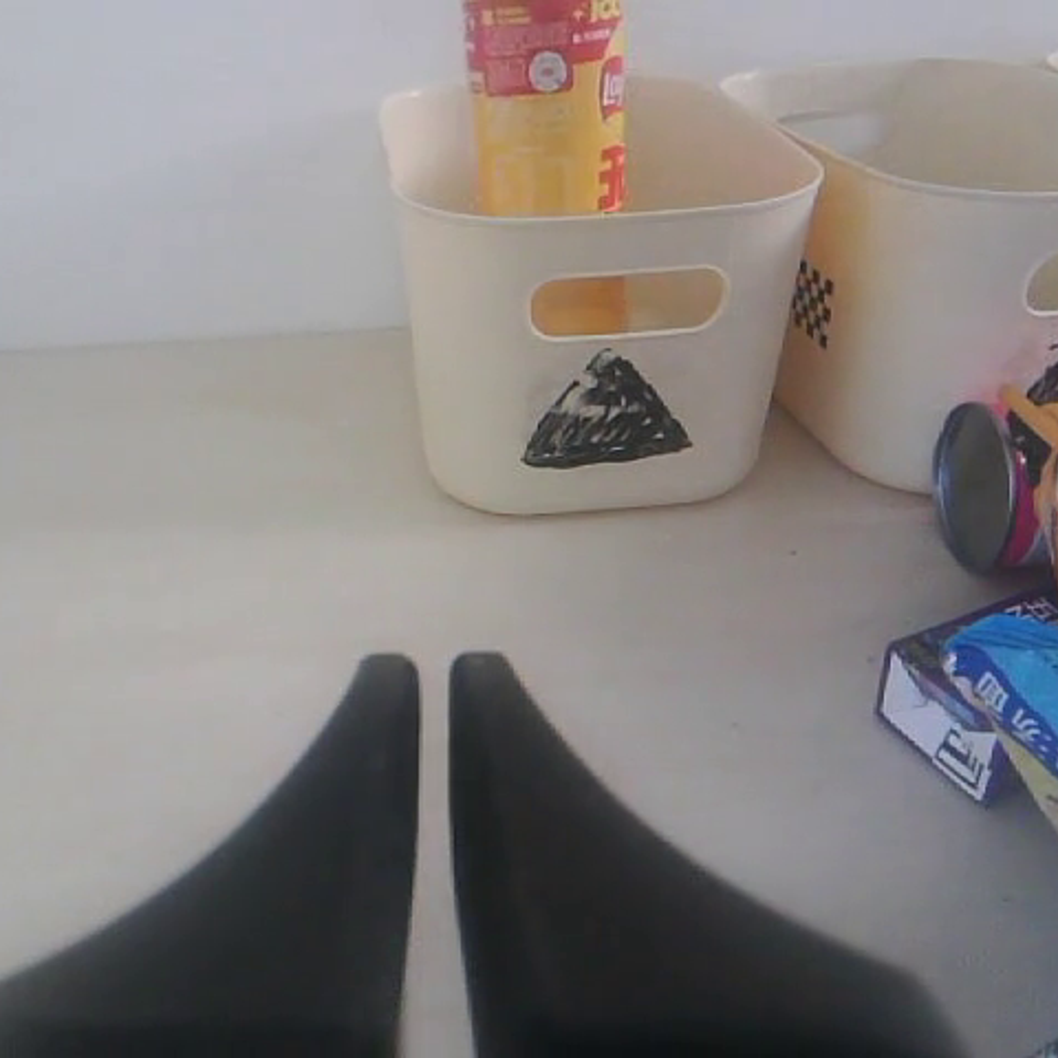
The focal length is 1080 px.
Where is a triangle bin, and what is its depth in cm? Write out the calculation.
Pixel: (488, 331)
Edges: (408, 306), (795, 284)
Apparent size = sqrt((795 - 408)^2 + (306 - 284)^2) = 388 px
True size: about 15.7 cm
Distance from the camera = focal length * true size / apparent size = 1080 * 15.7 / 388 = 43.7 cm
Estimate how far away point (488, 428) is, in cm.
46.1
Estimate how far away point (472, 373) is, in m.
0.445
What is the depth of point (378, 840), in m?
0.076
